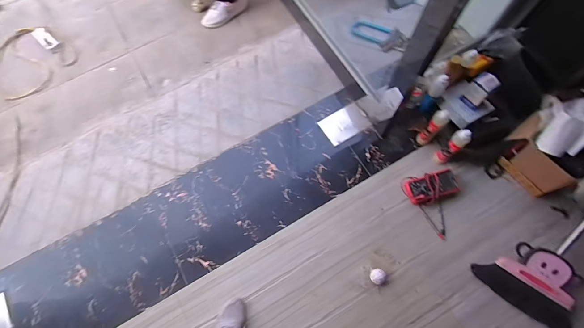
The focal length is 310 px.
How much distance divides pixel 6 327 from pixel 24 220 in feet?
1.287

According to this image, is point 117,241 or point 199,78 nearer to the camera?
point 117,241

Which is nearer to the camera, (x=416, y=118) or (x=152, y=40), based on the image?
(x=416, y=118)

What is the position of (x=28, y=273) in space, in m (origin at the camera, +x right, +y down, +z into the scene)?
(-0.954, 0.398, 1.132)

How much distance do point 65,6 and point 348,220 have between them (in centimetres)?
195.4

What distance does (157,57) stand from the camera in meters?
1.661

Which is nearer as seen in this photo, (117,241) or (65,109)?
(117,241)

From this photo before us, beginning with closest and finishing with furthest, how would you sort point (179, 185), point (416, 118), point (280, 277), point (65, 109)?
point (280, 277) < point (179, 185) < point (416, 118) < point (65, 109)

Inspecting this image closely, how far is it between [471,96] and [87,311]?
170.3 centimetres

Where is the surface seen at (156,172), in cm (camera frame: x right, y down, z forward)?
(-56.7, 3.6, 130.4)

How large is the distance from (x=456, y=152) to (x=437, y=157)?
8.6 centimetres

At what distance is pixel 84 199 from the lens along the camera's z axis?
1.254 m

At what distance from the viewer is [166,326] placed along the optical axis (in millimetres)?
1044

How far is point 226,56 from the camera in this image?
5.572 feet

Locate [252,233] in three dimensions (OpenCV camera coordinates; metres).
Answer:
(-0.148, 0.263, 1.182)

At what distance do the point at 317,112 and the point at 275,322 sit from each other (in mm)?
841

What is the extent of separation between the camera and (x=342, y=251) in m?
1.146

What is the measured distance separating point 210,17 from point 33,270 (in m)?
1.418

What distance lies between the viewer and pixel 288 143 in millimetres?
1319

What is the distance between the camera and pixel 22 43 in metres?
1.669

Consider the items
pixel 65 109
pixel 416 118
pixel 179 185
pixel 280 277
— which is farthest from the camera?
pixel 65 109

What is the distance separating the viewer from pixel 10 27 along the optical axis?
1710 mm

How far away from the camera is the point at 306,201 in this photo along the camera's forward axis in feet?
4.048
